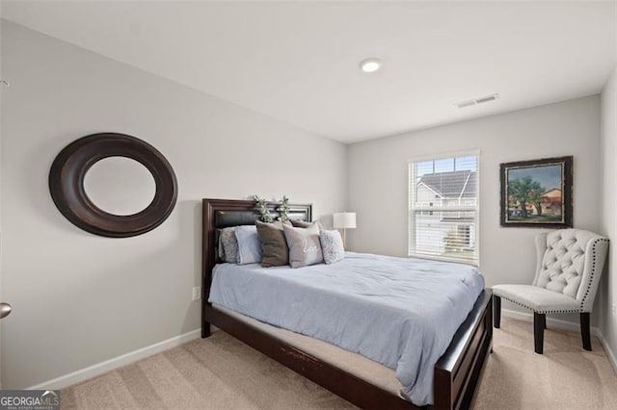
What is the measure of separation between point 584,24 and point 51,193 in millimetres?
3793

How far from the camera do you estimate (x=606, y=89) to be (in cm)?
256

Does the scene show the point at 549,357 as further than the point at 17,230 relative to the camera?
Yes

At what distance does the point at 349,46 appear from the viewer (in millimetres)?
2029

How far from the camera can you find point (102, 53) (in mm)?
2150

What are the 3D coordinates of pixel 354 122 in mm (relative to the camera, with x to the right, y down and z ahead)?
(632, -1137, 3736)

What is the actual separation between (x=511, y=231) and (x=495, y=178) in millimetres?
677

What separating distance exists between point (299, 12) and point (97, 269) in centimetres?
237

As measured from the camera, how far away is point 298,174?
3.92 metres

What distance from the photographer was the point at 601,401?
1.80 meters

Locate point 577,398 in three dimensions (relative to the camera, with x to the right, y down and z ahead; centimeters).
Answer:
(182, 131, 183)

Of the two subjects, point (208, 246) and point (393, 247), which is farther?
point (393, 247)

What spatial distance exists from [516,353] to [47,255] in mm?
3854

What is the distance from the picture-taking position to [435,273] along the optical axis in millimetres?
2293

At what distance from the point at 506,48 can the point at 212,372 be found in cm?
335

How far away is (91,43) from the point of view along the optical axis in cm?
203

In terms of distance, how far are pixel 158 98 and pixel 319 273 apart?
215 cm

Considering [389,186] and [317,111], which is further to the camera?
[389,186]

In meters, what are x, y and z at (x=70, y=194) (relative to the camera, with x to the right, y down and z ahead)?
(-1.72, -0.07, 1.96)

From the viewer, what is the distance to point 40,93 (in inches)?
74.5

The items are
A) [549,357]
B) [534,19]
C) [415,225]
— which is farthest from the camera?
[415,225]

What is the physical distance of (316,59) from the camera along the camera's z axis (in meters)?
2.20

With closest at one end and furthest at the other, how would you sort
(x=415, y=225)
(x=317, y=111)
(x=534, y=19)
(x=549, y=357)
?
(x=534, y=19), (x=549, y=357), (x=317, y=111), (x=415, y=225)
